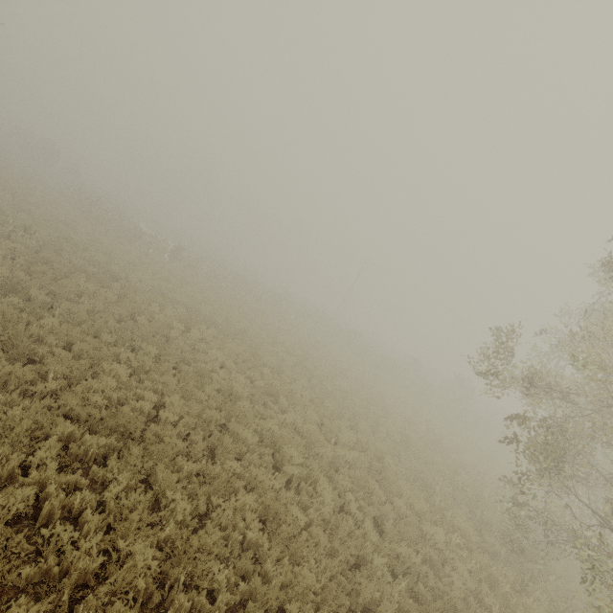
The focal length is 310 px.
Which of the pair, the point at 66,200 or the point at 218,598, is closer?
the point at 218,598

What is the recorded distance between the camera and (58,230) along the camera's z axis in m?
17.0

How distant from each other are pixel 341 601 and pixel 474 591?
4540 mm

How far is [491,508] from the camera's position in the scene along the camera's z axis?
41.0 feet

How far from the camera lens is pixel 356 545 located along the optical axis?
682cm

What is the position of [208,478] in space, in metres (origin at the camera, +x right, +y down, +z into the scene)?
(-2.01, 3.52, 6.27)

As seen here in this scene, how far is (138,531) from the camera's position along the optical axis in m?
4.70

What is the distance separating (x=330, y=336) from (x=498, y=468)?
1709cm

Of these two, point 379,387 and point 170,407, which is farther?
point 379,387

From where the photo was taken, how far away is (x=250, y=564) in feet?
17.0

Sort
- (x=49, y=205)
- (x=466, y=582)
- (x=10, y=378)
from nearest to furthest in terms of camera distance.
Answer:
(x=10, y=378) → (x=466, y=582) → (x=49, y=205)

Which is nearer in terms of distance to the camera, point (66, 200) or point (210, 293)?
point (210, 293)

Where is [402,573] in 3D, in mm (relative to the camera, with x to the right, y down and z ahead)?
(2217, 6143, 7059)

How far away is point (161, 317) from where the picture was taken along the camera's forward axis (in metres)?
12.8

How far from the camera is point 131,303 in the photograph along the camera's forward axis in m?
12.8

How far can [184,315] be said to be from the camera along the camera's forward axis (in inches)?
570

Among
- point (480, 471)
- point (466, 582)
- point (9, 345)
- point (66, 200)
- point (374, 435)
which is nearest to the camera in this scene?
point (9, 345)

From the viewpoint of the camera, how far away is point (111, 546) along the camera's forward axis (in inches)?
179

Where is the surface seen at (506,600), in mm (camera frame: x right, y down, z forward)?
(4907, 7214, 7531)
